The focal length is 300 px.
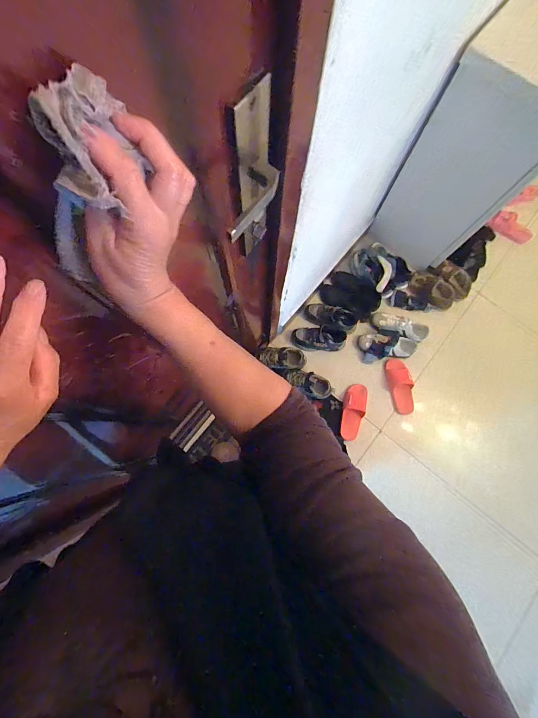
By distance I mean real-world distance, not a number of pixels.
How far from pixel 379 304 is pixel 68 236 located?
4.207 ft

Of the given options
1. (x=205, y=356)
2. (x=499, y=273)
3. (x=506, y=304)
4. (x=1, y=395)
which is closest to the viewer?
(x=1, y=395)

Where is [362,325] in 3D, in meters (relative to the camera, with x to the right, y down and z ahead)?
(0.392, -0.140, 1.264)

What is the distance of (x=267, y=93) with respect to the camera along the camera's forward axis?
12.53 inches

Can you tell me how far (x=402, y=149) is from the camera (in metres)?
0.94

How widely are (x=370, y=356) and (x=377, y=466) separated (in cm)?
49.1

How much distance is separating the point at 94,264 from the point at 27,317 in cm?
6.2

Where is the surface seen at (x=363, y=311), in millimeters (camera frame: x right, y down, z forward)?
(407, -205, 1303)

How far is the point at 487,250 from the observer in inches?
57.39

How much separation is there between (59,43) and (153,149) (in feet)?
0.61

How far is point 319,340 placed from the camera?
122.7 centimetres

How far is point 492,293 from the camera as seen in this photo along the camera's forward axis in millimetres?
1277

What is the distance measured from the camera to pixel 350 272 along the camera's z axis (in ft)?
4.39

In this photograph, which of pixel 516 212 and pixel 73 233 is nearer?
pixel 73 233

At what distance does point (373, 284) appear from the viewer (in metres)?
1.27

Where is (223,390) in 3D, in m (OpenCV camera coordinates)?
(-0.044, 0.031, 0.296)

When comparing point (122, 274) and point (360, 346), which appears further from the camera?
point (360, 346)

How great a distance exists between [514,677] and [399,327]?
3.888 ft

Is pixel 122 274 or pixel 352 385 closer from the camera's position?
pixel 122 274

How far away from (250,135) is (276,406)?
0.993 feet

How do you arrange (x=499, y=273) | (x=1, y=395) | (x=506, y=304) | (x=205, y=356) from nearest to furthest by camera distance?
1. (x=1, y=395)
2. (x=205, y=356)
3. (x=506, y=304)
4. (x=499, y=273)

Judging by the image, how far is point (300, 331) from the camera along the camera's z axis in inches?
49.97

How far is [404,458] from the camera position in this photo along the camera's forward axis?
121.9cm
